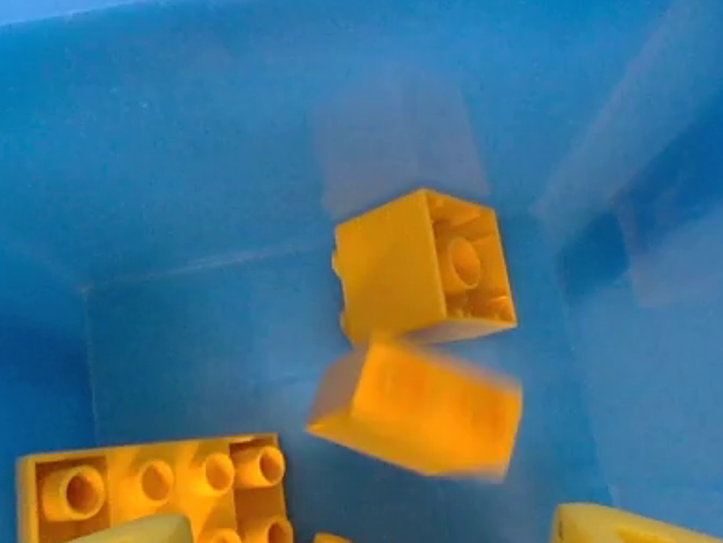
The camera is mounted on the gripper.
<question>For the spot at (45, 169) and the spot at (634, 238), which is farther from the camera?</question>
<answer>The spot at (634, 238).</answer>
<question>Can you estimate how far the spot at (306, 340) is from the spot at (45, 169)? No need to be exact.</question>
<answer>3 inches.</answer>
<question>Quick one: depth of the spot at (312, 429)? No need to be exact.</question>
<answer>7 inches.</answer>
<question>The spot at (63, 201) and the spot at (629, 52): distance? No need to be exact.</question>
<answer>4 inches.</answer>
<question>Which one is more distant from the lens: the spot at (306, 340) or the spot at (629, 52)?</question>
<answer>The spot at (306, 340).</answer>
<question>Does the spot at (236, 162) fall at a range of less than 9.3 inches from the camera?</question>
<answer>Yes.</answer>
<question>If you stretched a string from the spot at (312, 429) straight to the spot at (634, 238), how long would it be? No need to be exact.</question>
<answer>3 inches.</answer>
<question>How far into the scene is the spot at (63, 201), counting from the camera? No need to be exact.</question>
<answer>5 inches.</answer>
